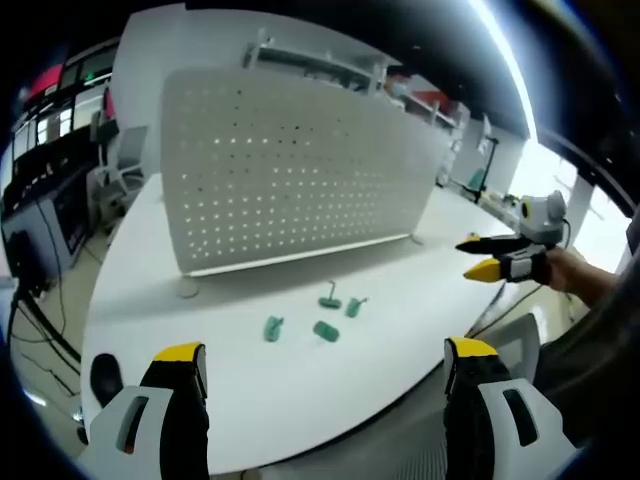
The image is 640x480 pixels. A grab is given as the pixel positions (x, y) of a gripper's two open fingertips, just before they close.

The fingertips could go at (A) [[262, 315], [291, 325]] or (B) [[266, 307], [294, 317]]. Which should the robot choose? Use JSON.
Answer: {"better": "A", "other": "misses"}

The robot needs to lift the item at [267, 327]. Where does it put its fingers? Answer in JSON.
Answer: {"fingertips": [[260, 317], [290, 330]]}

